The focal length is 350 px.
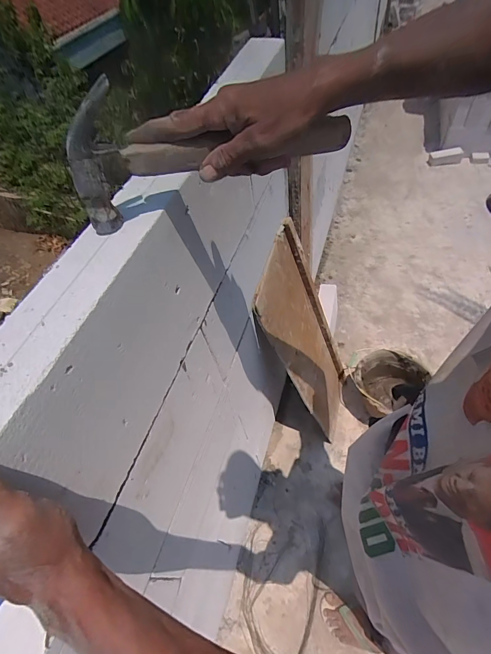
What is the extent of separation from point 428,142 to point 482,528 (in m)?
2.444

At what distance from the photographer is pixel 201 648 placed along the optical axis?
9.84 inches

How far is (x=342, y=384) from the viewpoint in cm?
145.2

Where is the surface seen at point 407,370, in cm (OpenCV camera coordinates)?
(62.9, 16.8, 134.7)

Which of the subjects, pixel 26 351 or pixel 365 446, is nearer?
pixel 26 351

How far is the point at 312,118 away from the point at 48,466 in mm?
383

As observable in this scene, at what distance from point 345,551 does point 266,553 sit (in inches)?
10.34

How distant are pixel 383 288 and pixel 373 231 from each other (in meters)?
0.362

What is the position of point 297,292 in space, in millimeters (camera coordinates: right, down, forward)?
(150, -99, 991)

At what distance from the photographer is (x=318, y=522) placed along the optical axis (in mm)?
1217

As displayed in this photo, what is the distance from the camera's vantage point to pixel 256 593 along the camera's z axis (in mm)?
1107

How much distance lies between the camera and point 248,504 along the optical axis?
1238 mm

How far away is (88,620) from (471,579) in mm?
262

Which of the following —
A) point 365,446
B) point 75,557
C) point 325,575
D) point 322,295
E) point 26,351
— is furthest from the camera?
point 322,295

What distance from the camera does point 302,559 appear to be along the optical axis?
113.8cm

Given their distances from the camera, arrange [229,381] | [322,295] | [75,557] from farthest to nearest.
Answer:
[322,295], [229,381], [75,557]

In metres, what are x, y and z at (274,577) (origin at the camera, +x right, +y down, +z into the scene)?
(0.095, 0.821, 1.135)

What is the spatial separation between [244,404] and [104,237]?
62.0cm

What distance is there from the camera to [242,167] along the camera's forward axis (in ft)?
1.138

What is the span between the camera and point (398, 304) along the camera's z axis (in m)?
1.643

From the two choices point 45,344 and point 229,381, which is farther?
point 229,381

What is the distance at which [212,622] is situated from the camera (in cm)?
102.8
